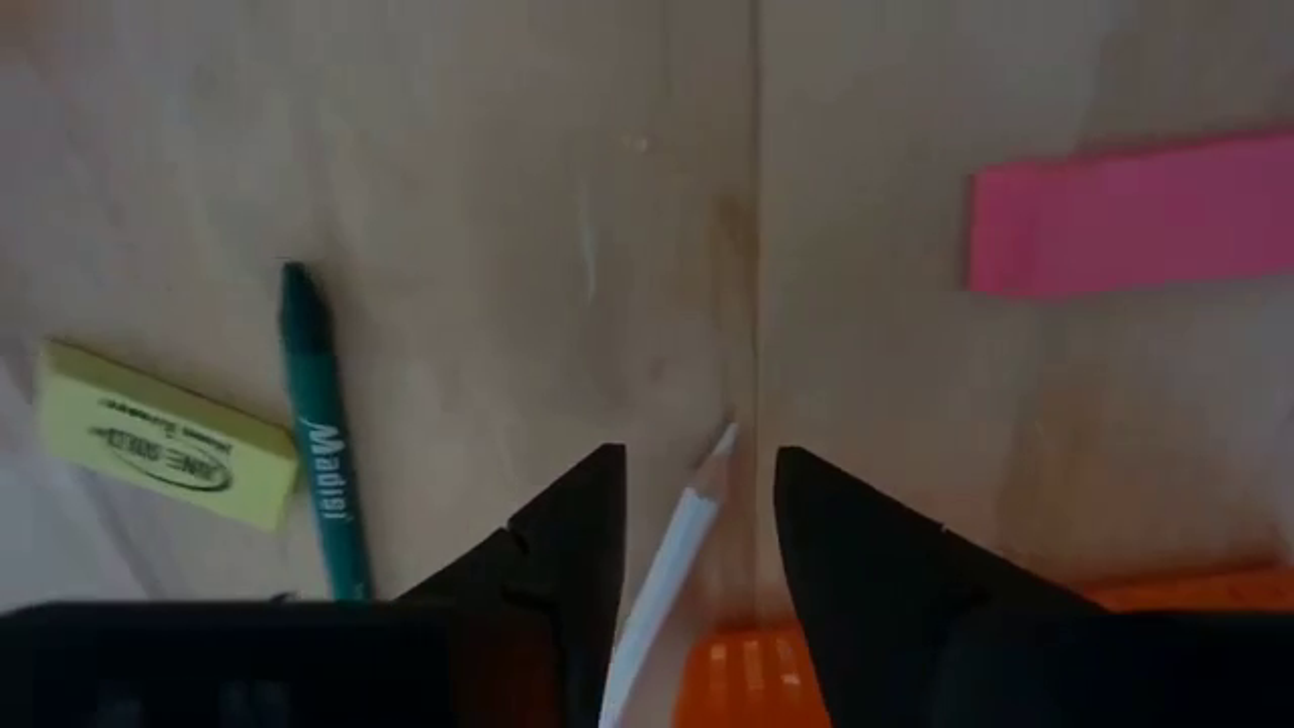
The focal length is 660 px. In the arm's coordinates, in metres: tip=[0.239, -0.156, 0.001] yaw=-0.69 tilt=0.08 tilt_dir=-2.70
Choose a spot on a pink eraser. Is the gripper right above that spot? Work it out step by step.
Pink eraser: at (1133, 213)
Going straight down, the gripper lands at: (707, 436)
Offset right in the image: about 0.064 m
Offset up in the image: about 0.043 m
Image right, in the arm's axes = (cos(yaw), sin(yaw)) = (cos(-0.69), sin(-0.69)) = (0.771, -0.637)
Image up, in the arm's axes = (-sin(yaw), cos(yaw)) = (0.637, 0.771)
Move = offset right * image right + offset up * image up = 0.064 * (0.771, -0.637) + 0.043 * (0.637, 0.771) = (0.077, -0.008) m
Target = tip + move = (0.239, -0.156) + (0.077, -0.008) = (0.316, -0.164) m
Length of the move = sqrt(0.077^2 + (-0.008)^2) = 0.077 m
Lined up (within 0.02 m)? 0.077 >= 0.02, so no
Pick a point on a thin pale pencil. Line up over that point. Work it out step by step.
Thin pale pencil: at (678, 547)
Going straight down, the gripper lands at: (707, 436)
Offset right in the image: about -0.005 m
Offset up in the image: about -0.026 m
Image right, in the arm's axes = (cos(yaw), sin(yaw)) = (cos(-0.69), sin(-0.69)) = (0.771, -0.637)
Image up, in the arm's axes = (-sin(yaw), cos(yaw)) = (0.637, 0.771)
Move = offset right * image right + offset up * image up = -0.005 * (0.771, -0.637) + (-0.026) * (0.637, 0.771) = (-0.020, -0.017) m
Target = tip + move = (0.239, -0.156) + (-0.020, -0.017) = (0.219, -0.173) m
Length of the move = sqrt((-0.020)^2 + (-0.017)^2) = 0.026 m
Lined up before the move (within 0.02 m)? 0.026 >= 0.02, so no
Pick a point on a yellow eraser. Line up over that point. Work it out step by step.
Yellow eraser: at (164, 437)
Going straight down, the gripper lands at: (707, 436)
Offset right in the image: about -0.101 m
Offset up in the image: about 0.003 m
Image right, in the arm's axes = (cos(yaw), sin(yaw)) = (cos(-0.69), sin(-0.69)) = (0.771, -0.637)
Image up, in the arm's axes = (-sin(yaw), cos(yaw)) = (0.637, 0.771)
Move = offset right * image right + offset up * image up = -0.101 * (0.771, -0.637) + 0.003 * (0.637, 0.771) = (-0.076, 0.067) m
Target = tip + move = (0.239, -0.156) + (-0.076, 0.067) = (0.163, -0.089) m
Length of the move = sqrt((-0.076)^2 + 0.067^2) = 0.101 m
Lined up before the move (within 0.02 m)? 0.101 >= 0.02, so no
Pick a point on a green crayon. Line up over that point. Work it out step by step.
Green crayon: at (322, 486)
Going straight down, the gripper lands at: (707, 436)
Offset right in the image: about -0.073 m
Offset up in the image: about -0.008 m
Image right, in the arm's axes = (cos(yaw), sin(yaw)) = (cos(-0.69), sin(-0.69)) = (0.771, -0.637)
Image up, in the arm's axes = (-sin(yaw), cos(yaw)) = (0.637, 0.771)
Move = offset right * image right + offset up * image up = -0.073 * (0.771, -0.637) + (-0.008) * (0.637, 0.771) = (-0.061, 0.040) m
Target = tip + move = (0.239, -0.156) + (-0.061, 0.040) = (0.178, -0.116) m
Length of the move = sqrt((-0.061)^2 + 0.040^2) = 0.073 m
Lined up before the move (within 0.02 m)? 0.073 >= 0.02, so no
